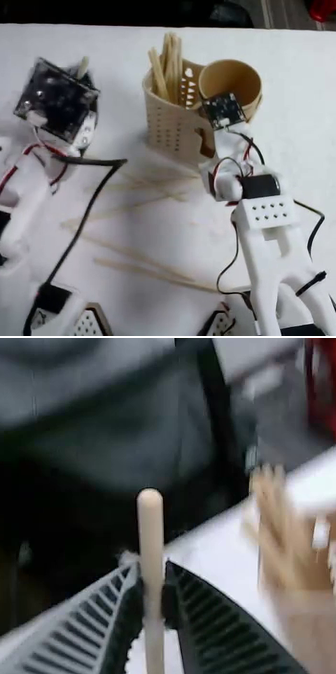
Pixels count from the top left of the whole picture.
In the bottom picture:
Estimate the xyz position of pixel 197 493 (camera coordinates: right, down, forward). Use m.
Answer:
(0.057, -0.024, 0.832)

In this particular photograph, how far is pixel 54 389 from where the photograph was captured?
29.64 inches

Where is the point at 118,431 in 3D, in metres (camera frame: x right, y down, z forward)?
(-0.080, -0.119, 0.688)

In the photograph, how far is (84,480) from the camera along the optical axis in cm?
72.8

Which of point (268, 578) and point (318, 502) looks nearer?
point (268, 578)

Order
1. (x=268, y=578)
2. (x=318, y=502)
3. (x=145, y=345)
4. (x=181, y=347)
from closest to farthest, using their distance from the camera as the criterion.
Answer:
(x=268, y=578) → (x=318, y=502) → (x=181, y=347) → (x=145, y=345)

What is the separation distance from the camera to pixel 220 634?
10.1 centimetres

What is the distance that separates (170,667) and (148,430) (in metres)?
0.401

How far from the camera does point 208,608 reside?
11.1cm

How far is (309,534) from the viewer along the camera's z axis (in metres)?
0.302

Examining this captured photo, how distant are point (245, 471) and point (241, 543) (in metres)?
0.328

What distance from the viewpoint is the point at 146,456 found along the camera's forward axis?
738 millimetres

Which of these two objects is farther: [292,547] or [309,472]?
[309,472]

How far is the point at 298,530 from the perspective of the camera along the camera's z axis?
292 mm

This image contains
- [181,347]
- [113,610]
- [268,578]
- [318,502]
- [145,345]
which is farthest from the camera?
[145,345]

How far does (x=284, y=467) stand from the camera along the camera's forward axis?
1639 mm

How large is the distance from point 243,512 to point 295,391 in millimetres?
1579

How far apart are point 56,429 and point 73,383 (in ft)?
0.628

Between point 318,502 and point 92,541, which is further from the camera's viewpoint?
point 92,541

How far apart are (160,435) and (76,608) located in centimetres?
63.5

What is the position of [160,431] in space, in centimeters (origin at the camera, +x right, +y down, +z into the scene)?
(-1.3, -12.5, 72.2)

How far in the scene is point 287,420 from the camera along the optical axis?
72.05 inches

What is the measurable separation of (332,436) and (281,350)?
751 millimetres
